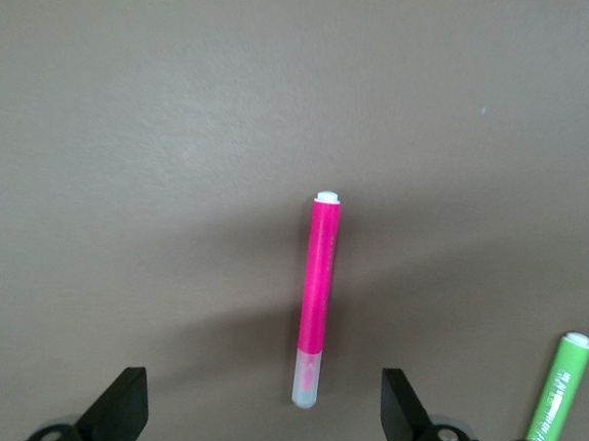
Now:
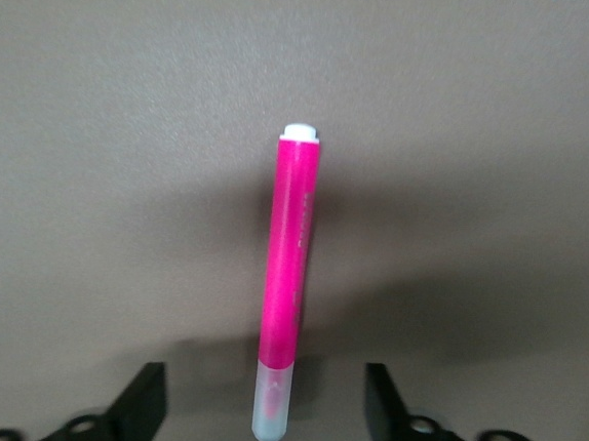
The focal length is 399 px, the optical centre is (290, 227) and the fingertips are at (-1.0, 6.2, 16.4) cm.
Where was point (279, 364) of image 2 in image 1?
[313, 351]
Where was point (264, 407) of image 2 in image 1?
[301, 382]
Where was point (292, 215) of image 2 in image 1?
[323, 253]
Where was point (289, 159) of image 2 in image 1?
[321, 214]
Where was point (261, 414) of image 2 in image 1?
[299, 387]
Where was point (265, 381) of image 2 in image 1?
[303, 363]
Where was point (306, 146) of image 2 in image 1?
[332, 206]
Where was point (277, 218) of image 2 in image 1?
[312, 255]
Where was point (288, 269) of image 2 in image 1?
[320, 288]
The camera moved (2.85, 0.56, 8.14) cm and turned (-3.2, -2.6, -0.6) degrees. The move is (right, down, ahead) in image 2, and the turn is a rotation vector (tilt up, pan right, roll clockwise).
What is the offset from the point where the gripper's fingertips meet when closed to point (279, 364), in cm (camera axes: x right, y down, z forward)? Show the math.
In image 1: (313, 351)
Lens distortion: small
Corrected for the turn = (313, 351) rotated by (3.2, 2.6, 0.6) degrees = (330, 328)
Shift in x = 330 - 279 = 51 px
Pixels from centre = 330 - 290 = 40 px
Depth = (focal length × move right - pixels from centre × move ahead) / shift = (399 × 2.85 - 40 × 8.14) / 51 = (1137.15 - 325.6) / 51 = 811.55 / 51 = 15.9 cm
Right of the camera = (x - centre x) × depth / focal length = (279 - 290) × 15.9 / 399 = -0.4 cm
Down from the camera = (y - centre y) × depth / focal length = (364 - 227) × 15.9 / 399 = 5.5 cm
Offset = (right, down, depth) - fingertips = (-0.4, 5.5, 15.9) - (-1.0, 6.2, 16.4) = (0.6, -0.7, -0.5) cm
If I closed now, would that point be between the fingertips? yes
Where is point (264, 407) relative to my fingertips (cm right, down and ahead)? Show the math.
In image 1: (301, 382)
Lens distortion: small
Corrected for the turn = (301, 382) rotated by (3.2, 2.6, 0.6) degrees = (317, 357)
Shift in x = 317 - 264 = 53 px
Pixels from centre = 317 - 290 = 27 px
Depth = (focal length × move right - pixels from centre × move ahead) / shift = (399 × 2.85 - 27 × 8.14) / 53 = (1137.15 - 219.78) / 53 = 917.37 / 53 = 17.3 cm
Right of the camera = (x - centre x) × depth / focal length = (264 - 290) × 17.3 / 399 = -1.1 cm
Down from the camera = (y - centre y) × depth / focal length = (407 - 227) × 17.3 / 399 = 7.8 cm
Offset = (right, down, depth) - fingertips = (-1.1, 7.8, 17.3) - (-1.0, 6.2, 16.4) = (-0.1, 1.6, 0.9) cm
If I closed now, would that point be between the fingertips? maybe
